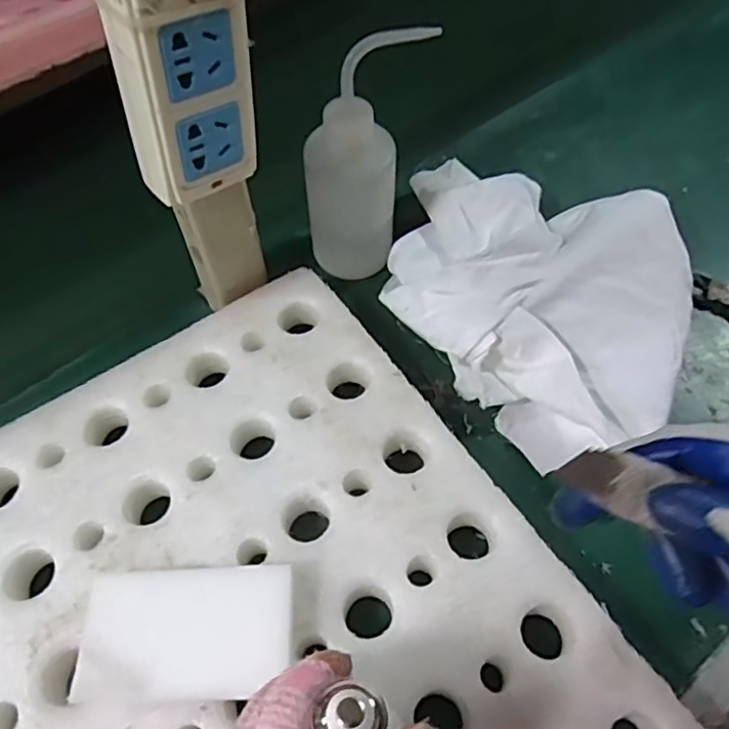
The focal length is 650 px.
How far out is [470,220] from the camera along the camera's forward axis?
18.70 inches

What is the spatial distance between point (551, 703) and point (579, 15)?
2.635ft

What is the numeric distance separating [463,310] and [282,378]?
0.422ft

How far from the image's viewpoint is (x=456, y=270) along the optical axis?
0.44 metres

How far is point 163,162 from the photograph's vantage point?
30.3cm

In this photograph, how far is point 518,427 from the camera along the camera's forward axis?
0.43 metres

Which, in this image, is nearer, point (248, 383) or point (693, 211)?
point (248, 383)

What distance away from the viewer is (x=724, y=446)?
0.808ft

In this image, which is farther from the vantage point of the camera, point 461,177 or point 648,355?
point 461,177

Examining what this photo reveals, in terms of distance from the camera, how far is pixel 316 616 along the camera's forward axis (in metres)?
0.34

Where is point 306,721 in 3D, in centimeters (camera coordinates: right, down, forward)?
(-2.0, 12.2, 22.1)

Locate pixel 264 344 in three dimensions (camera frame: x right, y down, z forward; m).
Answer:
(-0.066, -0.013, 0.430)

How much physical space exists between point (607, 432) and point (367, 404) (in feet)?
0.48

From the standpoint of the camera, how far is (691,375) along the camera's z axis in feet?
1.47

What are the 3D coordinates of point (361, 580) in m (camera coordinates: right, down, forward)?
(-0.001, 0.116, 0.348)

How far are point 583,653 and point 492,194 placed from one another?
1.022 ft

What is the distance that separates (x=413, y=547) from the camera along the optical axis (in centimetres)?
35.4

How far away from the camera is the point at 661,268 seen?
434 millimetres

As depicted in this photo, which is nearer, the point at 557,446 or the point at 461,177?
the point at 557,446

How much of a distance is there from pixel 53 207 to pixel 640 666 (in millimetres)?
590

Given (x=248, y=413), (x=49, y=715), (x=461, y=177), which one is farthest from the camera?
(x=461, y=177)

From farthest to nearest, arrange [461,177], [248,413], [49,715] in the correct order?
1. [461,177]
2. [248,413]
3. [49,715]

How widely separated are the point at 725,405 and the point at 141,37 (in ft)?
1.34
